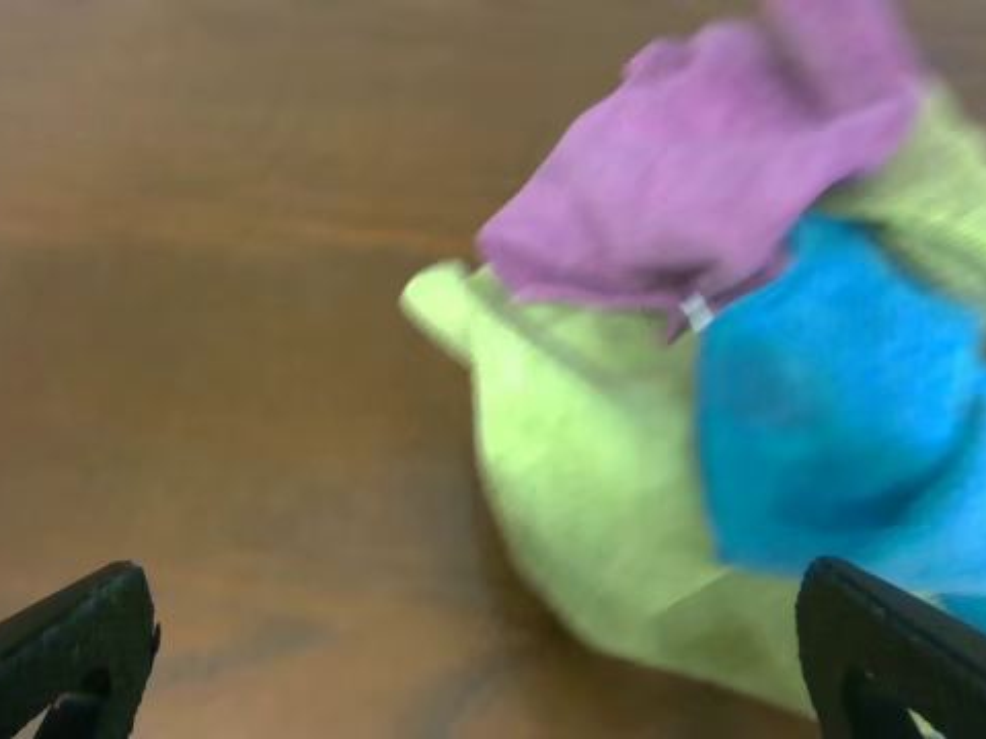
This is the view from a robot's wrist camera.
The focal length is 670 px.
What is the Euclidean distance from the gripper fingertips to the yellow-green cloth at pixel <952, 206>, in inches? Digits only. 9.2
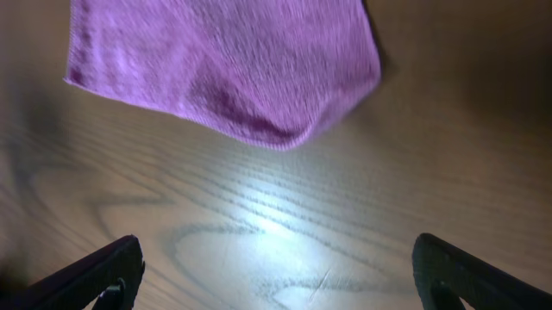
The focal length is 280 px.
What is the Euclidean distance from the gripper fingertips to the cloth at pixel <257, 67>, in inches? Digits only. 5.0
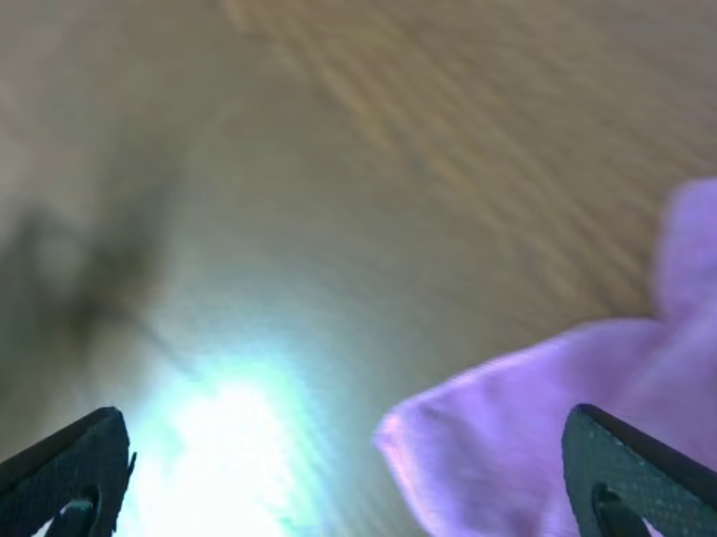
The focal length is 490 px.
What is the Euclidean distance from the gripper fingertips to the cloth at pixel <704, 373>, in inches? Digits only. 8.5
